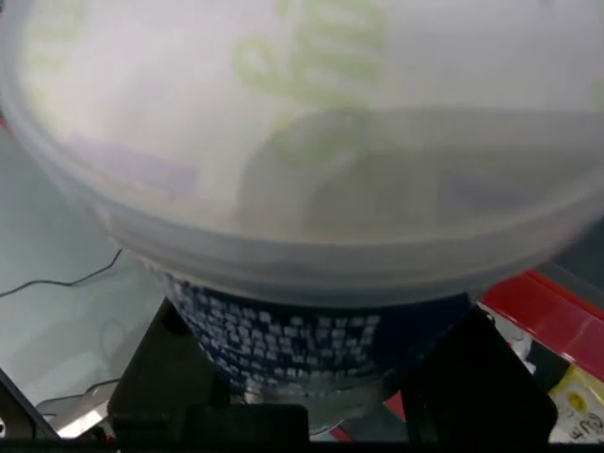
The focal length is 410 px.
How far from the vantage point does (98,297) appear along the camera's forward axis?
121.3 centimetres

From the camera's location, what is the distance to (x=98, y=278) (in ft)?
4.068

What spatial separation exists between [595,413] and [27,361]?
1.301 metres

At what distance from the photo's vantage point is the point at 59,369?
44.10 inches

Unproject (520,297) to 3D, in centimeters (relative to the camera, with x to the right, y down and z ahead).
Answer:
(14.0, 4.6, 27.9)

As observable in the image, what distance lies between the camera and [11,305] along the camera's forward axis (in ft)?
3.948

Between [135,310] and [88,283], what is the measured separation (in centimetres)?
18.3

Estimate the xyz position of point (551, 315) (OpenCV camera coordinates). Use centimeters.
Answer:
(15.6, 5.6, 27.2)

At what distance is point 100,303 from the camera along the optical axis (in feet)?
3.951

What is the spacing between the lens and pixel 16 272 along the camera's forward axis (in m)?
1.251

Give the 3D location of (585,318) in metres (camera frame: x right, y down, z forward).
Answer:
(0.170, 0.056, 0.262)

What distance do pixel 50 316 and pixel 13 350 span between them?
0.433ft

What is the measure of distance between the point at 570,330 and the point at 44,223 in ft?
4.866

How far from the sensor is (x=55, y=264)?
4.138ft

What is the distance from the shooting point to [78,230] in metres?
1.318

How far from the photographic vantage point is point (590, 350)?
267 millimetres
